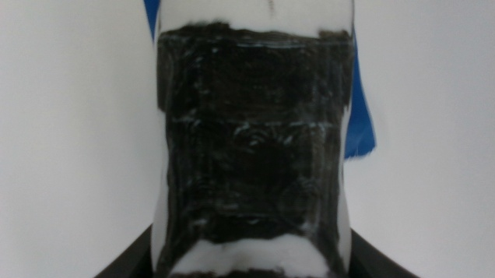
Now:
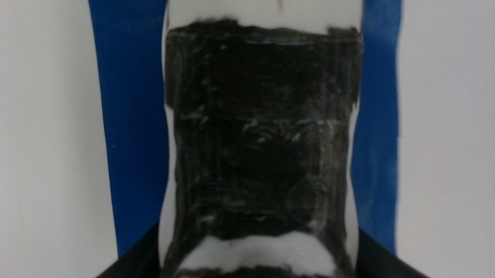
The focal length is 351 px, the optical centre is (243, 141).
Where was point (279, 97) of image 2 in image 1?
moved
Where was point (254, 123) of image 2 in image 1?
moved
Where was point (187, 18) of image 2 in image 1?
moved
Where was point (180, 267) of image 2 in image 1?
on the gripper
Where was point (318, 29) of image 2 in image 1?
moved
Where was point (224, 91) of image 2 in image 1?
moved
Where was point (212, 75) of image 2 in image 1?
moved
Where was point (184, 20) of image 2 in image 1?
moved
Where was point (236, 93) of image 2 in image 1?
moved
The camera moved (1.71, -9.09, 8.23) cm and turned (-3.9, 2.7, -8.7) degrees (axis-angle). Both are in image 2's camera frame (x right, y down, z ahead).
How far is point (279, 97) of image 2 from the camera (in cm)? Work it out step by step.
In image 1: it moved, so can't triangulate
Depth by eye ≈ 7.1 cm
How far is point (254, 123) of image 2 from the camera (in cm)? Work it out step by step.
In image 1: it moved, so can't triangulate
Depth by eye ≈ 7.0 cm
